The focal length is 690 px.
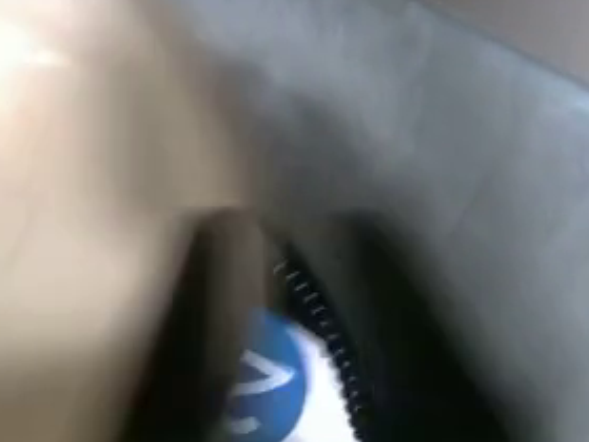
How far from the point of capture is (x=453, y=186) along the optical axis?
0.625m

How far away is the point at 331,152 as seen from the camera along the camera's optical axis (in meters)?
0.641

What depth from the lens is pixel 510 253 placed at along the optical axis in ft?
2.038

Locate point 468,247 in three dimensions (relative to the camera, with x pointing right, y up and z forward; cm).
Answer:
(15.1, -2.3, 62.6)

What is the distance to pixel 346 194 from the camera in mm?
641

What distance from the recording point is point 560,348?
2.030 ft

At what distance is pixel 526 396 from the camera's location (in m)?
0.625

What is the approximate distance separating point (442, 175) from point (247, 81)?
198 mm

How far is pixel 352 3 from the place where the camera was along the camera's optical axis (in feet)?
2.067

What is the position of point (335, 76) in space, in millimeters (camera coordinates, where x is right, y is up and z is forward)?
(35, 130, 635)

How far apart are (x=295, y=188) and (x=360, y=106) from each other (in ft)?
0.309

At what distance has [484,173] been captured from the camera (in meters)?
0.620

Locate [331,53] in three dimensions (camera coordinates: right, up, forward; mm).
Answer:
(32, 150, 634)

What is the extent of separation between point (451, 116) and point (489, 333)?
0.194m

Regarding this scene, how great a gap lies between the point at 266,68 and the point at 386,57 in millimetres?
108

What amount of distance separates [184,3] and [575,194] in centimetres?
38.9

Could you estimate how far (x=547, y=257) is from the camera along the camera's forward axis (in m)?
0.616

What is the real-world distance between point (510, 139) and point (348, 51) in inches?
6.32
